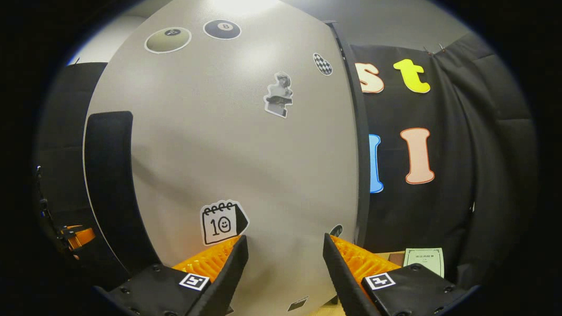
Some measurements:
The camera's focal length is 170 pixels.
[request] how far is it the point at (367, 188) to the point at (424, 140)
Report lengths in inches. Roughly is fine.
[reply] 25 in
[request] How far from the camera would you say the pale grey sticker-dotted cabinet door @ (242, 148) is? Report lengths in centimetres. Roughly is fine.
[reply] 13 cm
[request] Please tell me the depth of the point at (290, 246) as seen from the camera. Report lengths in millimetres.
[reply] 166 mm
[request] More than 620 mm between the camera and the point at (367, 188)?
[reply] No
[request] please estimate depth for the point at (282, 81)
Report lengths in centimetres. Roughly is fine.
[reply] 16 cm
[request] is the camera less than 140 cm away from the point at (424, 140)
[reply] Yes
